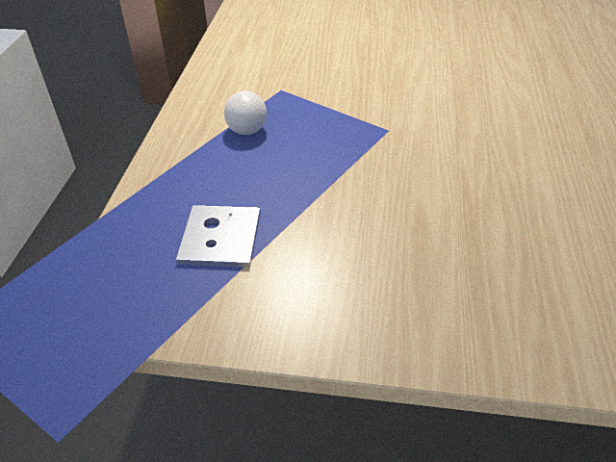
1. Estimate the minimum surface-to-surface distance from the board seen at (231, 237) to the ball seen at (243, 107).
15.9 cm
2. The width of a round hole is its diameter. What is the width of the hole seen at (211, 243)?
1.4 cm
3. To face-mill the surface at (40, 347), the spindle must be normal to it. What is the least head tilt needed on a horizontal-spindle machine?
90°
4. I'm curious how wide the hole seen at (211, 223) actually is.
2.1 cm
